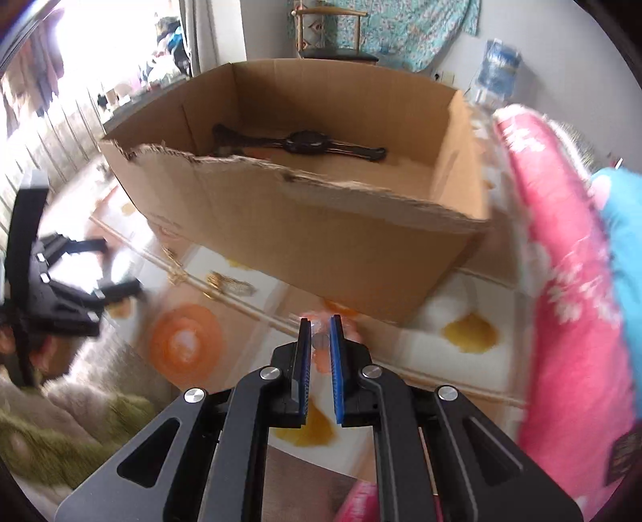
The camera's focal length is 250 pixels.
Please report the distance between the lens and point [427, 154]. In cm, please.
Its depth is about 27 cm.
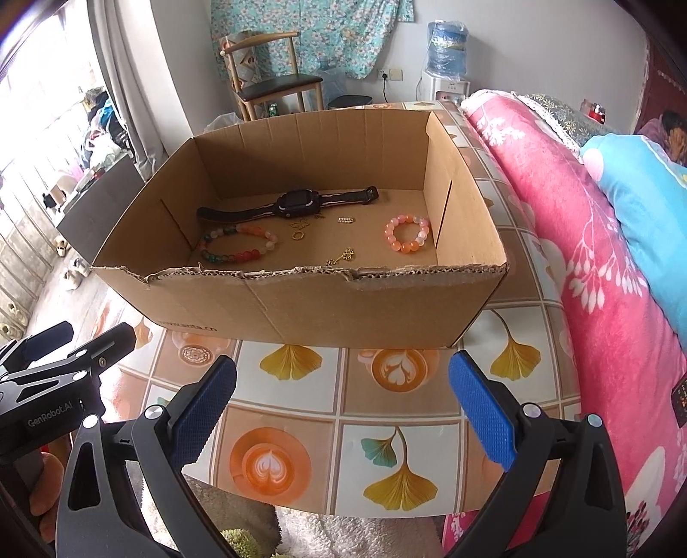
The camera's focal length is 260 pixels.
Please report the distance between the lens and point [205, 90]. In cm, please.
Its depth is about 122 cm.
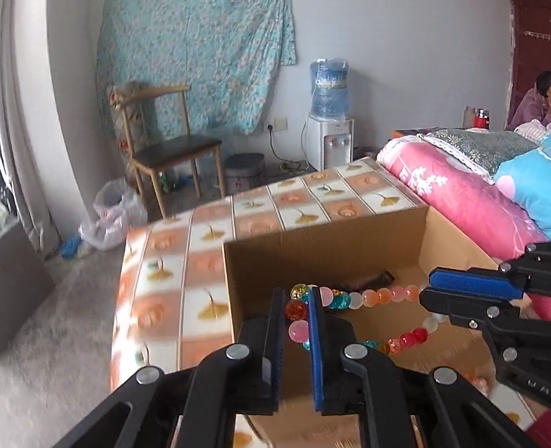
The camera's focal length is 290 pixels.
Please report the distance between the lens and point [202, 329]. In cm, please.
Its depth is about 37 cm.
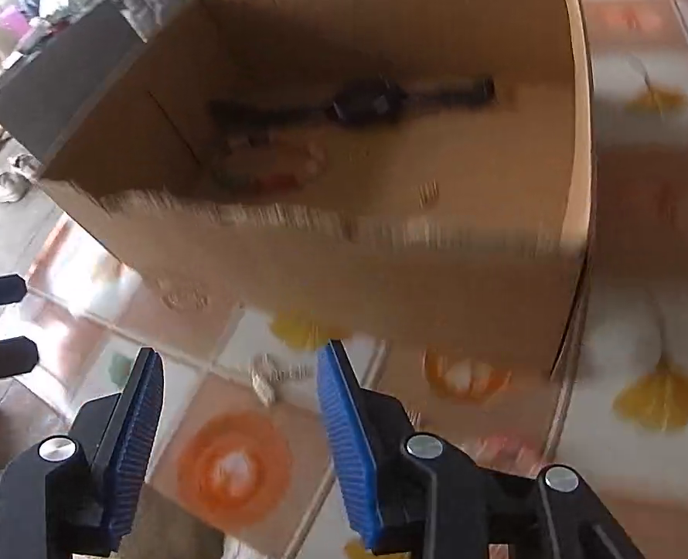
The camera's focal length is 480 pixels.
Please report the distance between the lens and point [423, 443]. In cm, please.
Its depth is about 8 cm.
